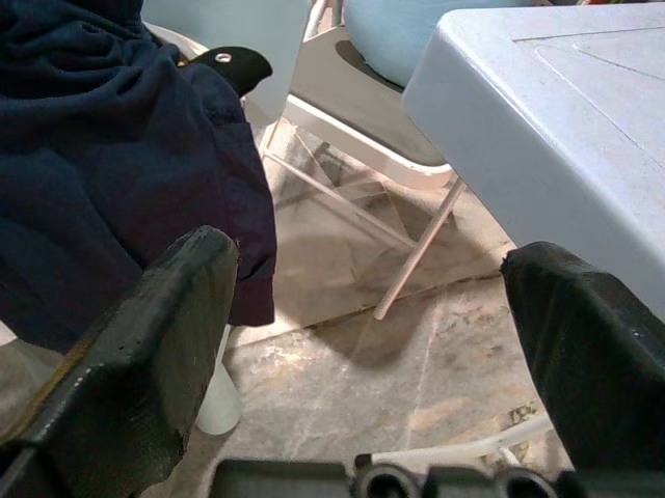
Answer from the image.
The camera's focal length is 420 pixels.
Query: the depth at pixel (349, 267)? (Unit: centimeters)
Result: 100.2 cm
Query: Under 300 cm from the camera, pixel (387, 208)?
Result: Yes
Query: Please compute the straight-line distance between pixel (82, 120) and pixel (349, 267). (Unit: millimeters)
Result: 798 mm
